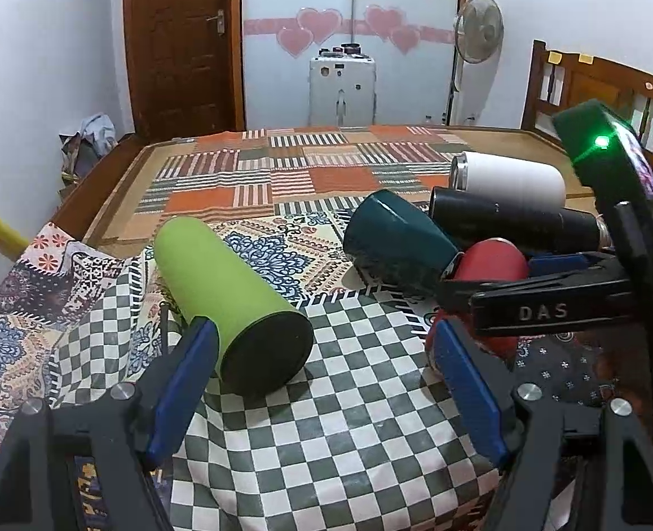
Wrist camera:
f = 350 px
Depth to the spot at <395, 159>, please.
About 107.4 centimeters

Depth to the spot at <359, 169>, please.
About 99.0 centimeters

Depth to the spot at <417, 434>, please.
About 18.7 centimeters

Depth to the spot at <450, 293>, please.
About 19.3 centimeters

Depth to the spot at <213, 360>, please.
About 11.2 centimeters

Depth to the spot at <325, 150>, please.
About 111.8 centimeters

